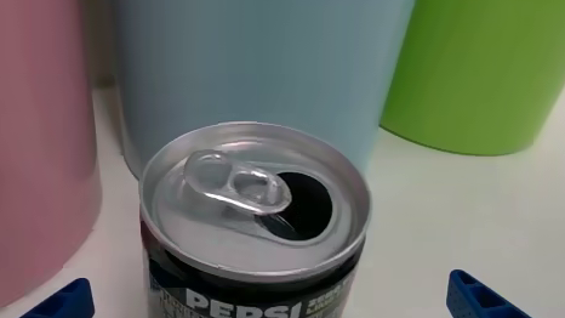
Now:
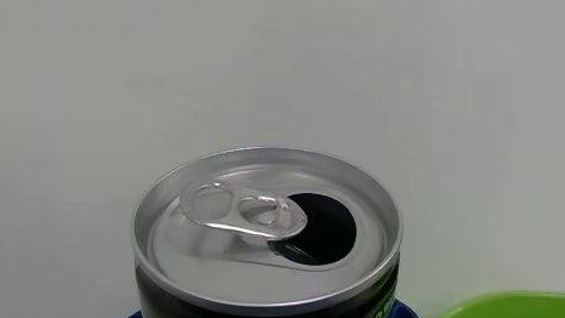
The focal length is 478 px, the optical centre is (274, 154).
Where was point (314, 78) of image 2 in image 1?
out of view
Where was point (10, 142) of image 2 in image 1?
out of view
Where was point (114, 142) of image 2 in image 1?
out of view
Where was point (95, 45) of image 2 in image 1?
out of view
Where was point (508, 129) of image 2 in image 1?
out of view
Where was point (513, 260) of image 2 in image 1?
out of view
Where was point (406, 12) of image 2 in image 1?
out of view
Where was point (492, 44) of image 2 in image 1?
out of view
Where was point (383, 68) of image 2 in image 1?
out of view
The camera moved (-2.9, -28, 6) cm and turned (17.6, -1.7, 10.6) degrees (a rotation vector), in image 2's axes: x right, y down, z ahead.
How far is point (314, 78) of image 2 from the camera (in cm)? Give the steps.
Match in image 1: out of view, so can't triangulate
Depth by eye: about 24.6 cm
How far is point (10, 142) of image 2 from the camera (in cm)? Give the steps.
Match in image 1: out of view, so can't triangulate
Depth by eye: about 21.8 cm
